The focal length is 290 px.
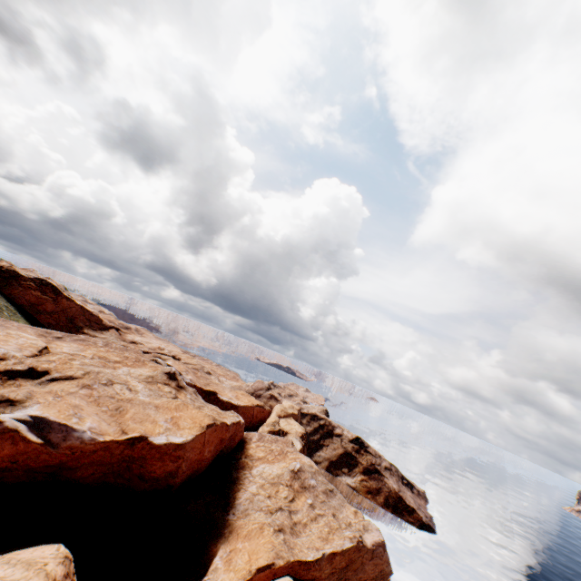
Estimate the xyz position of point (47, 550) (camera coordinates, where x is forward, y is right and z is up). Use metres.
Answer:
(19.39, -16.21, -17.36)

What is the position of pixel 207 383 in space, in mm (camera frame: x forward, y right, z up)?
(68938, -19712, -22082)

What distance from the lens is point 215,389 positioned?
6275 cm

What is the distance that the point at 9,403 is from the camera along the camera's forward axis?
78.2ft

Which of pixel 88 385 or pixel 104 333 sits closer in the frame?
pixel 88 385

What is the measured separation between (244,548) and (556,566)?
85.6 metres

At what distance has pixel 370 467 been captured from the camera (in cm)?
6675

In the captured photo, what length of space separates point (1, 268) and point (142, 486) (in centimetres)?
5210

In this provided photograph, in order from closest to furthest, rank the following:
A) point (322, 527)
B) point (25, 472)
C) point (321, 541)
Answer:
point (25, 472)
point (321, 541)
point (322, 527)

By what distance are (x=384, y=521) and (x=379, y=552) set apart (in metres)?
27.6

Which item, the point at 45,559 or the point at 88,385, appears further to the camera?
the point at 88,385

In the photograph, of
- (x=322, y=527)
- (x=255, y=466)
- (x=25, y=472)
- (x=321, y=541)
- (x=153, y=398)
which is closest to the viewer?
(x=25, y=472)

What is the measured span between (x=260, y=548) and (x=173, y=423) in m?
15.6

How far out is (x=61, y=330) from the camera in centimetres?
5900

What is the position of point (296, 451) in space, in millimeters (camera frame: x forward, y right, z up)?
(49250, 1000, -27318)

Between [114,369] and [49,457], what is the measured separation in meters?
26.0

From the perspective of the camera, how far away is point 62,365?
34.4 meters

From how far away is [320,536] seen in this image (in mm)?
32719

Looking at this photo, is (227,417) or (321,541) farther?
(227,417)

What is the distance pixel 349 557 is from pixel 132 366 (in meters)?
42.9

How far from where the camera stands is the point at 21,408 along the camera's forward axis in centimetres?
2395

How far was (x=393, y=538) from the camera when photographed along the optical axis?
50.9 metres

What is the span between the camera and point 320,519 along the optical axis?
3606cm
